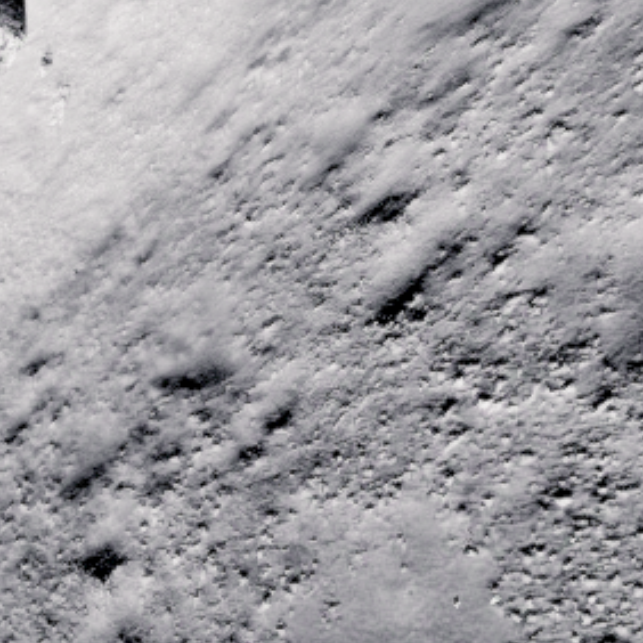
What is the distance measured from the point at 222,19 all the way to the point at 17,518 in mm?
7493

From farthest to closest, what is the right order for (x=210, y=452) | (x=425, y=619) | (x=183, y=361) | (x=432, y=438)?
(x=183, y=361) → (x=210, y=452) → (x=432, y=438) → (x=425, y=619)

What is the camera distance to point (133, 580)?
20.1ft

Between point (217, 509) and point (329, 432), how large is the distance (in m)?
1.22

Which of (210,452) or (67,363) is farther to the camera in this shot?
(67,363)

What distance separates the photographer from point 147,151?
10.9 m

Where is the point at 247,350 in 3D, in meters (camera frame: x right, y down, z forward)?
(-0.71, 0.29, 6.81)

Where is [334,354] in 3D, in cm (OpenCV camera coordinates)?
(9, 29, 600)

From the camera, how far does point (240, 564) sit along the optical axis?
17.7 feet

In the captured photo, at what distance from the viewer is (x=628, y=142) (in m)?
5.01

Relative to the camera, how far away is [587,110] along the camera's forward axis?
17.8ft

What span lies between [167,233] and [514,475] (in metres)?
6.14

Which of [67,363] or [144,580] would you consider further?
[67,363]

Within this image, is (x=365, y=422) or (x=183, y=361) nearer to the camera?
(x=365, y=422)

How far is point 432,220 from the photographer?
237 inches

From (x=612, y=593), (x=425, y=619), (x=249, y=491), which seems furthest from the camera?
(x=249, y=491)

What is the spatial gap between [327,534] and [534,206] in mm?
2710

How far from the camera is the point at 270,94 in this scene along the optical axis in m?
9.09

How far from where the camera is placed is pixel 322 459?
5.44 metres

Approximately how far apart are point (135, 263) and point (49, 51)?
686 cm

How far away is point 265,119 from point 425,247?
375 centimetres

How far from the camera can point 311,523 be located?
515cm

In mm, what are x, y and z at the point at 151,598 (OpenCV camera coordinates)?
(-1439, 2347, 5860)
